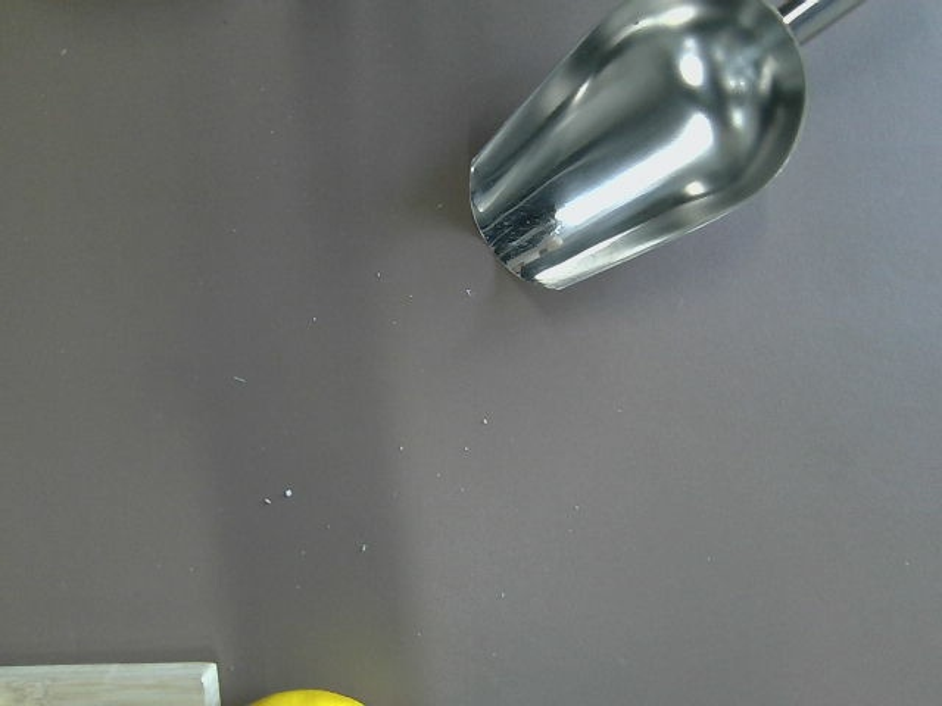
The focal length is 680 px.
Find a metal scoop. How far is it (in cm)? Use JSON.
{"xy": [641, 140], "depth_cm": 29.5}
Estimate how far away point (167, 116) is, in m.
0.32
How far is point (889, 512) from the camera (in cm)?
33.2
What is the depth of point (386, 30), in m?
0.32
